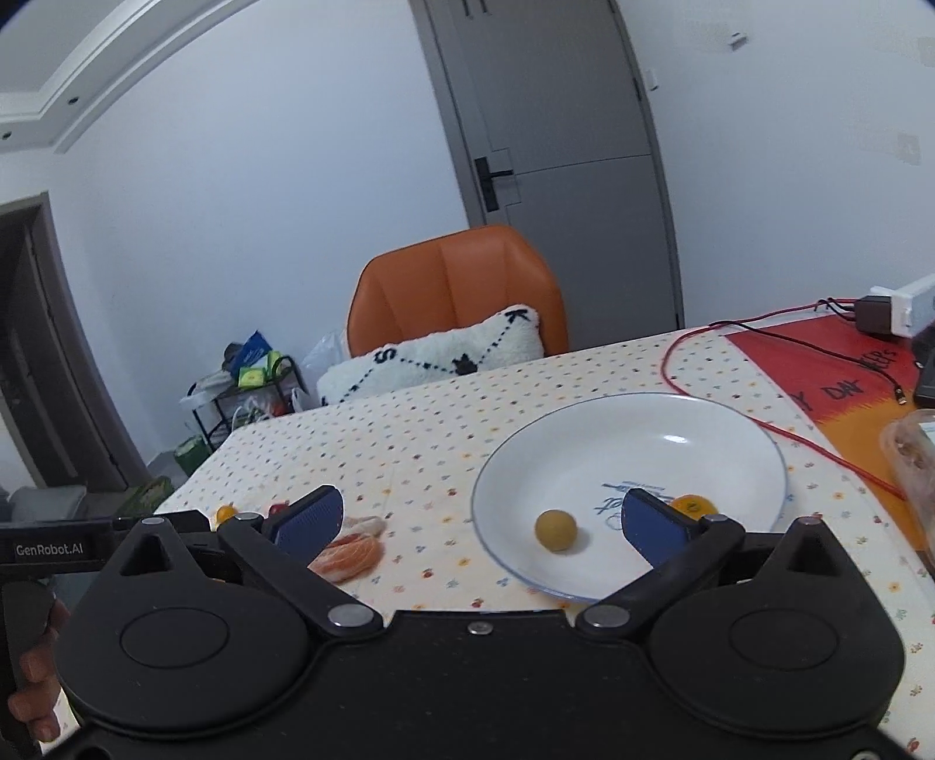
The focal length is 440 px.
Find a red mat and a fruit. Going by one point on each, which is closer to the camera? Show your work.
Red mat: pixel (819, 363), depth ≈ 36.9 cm
Fruit: pixel (556, 529), depth ≈ 25.4 cm
Compare the depths: 25.4 < 36.9
Closer to the camera: fruit
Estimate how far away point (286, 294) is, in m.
1.928
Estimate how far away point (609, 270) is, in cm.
182.4
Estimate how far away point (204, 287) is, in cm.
191.2
